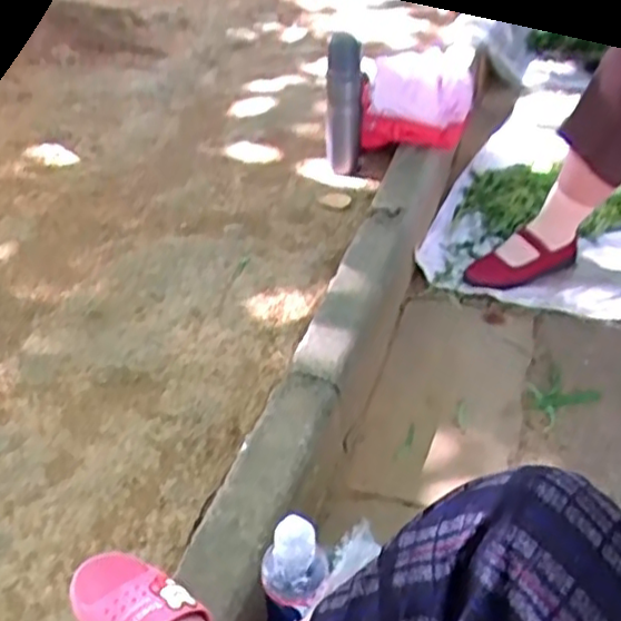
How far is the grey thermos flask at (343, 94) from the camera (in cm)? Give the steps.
Opposite edges: (344, 31), (343, 175)
True size ~ 29.2 cm
Apparent size = sqrt((344 - 343)**2 + (175 - 31)**2) = 144 px
Focal length ~ 710 px
Depth = focal length * true size / apparent size = 710 * 29.2 / 144 = 144.0 cm
